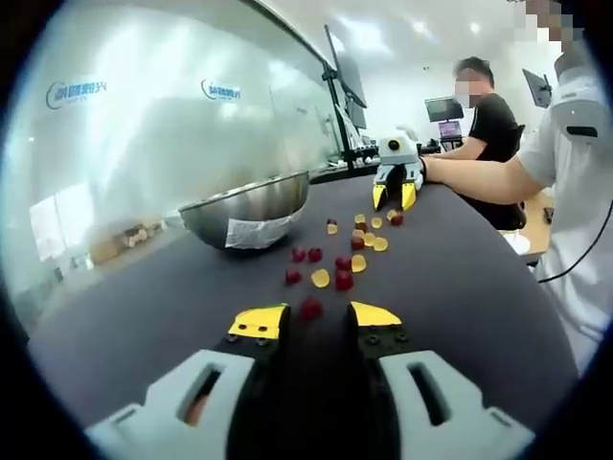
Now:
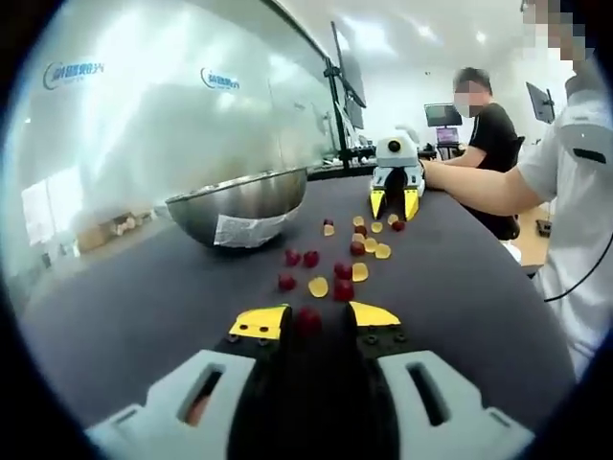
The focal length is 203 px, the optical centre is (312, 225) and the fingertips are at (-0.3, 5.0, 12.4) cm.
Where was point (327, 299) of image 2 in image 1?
[329, 289]
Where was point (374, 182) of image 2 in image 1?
[377, 178]
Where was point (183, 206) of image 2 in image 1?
[196, 213]
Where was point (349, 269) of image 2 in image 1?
[348, 261]
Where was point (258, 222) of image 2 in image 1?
[265, 224]
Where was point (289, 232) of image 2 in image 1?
[295, 233]
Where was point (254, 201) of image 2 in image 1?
[261, 206]
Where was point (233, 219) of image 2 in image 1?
[242, 223]
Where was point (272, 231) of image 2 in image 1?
[278, 232]
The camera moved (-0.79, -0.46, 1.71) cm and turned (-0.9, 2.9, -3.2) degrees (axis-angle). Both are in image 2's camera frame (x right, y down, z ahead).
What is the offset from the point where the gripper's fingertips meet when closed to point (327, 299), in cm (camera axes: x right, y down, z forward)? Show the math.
In image 1: (329, 289)
Lens distortion: too large to triangulate
Estimated depth ≈ 15.0 cm
Right of the camera ≈ 1.1 cm
Down from the camera ≈ 5.8 cm
From the fingertips = (right, down, depth) − fingertips = (1.1, 5.8, 15.0) − (-0.3, 5.0, 12.4) = (1.4, 0.8, 2.6) cm
Would closing now pinch that exact spot? no
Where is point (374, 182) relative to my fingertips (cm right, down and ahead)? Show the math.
In image 1: (377, 178)
Lens distortion: small
Without the rotation = (377, 178) rotated by (0.9, -2.9, 3.2) degrees = (369, 179)
Disparity in x = 369 − 374 = -5 px, too small to triangulate
Estimated depth ≈ 33.3 cm
Right of the camera ≈ 10.7 cm
Down from the camera ≈ -7.4 cm
From the fingertips = (right, down, depth) − fingertips = (10.7, -7.4, 33.3) − (-0.3, 5.0, 12.4) = (11.0, -12.4, 20.9) cm
Would closing now pinch that exact spot? no
